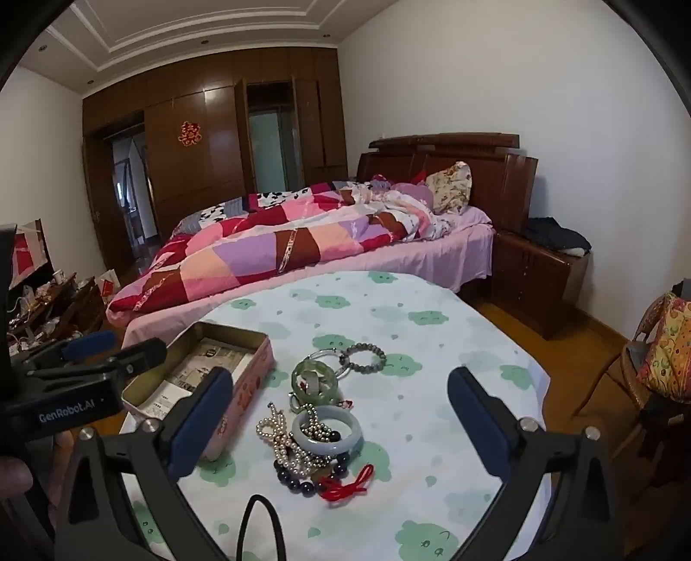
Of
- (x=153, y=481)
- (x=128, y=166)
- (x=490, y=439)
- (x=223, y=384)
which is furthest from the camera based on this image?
(x=128, y=166)

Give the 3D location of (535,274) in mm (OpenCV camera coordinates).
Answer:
(1047, -106, 1111)

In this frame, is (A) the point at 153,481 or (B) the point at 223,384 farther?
(B) the point at 223,384

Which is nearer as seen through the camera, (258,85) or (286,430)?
(286,430)

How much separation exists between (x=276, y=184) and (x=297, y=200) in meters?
2.822

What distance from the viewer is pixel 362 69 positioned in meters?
2.325

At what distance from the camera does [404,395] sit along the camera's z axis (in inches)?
11.98

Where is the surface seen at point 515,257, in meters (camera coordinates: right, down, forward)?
(0.988, -0.207, 1.214)

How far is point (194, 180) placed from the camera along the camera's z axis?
8.862ft

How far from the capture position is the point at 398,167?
2166mm

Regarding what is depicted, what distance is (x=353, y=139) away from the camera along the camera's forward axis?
10.174 ft

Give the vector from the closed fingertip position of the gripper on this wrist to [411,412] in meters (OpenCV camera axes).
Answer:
(0.086, 0.102, 0.150)

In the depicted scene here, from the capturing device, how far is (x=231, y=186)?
9.635 ft

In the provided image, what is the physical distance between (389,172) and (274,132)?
7.656 feet

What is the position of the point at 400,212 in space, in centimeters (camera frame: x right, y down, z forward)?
(33.7, -44.0, 134.1)

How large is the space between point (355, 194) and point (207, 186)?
219.7cm

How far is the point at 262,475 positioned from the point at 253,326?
0.947 feet

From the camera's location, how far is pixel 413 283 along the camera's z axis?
1.762ft

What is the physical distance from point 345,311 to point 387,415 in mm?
232

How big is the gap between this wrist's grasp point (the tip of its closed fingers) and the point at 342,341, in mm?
286

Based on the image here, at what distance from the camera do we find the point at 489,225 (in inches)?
54.06

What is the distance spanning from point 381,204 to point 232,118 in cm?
251.2

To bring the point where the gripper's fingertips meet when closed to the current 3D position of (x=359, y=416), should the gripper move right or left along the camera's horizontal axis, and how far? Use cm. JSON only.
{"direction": "right", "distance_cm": 2.4}

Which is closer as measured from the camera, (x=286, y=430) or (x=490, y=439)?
(x=490, y=439)

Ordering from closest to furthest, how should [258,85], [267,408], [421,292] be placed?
[267,408] → [421,292] → [258,85]

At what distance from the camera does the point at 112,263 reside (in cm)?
255.5

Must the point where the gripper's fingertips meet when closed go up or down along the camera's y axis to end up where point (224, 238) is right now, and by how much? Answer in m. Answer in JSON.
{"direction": "up", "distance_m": 0.294}
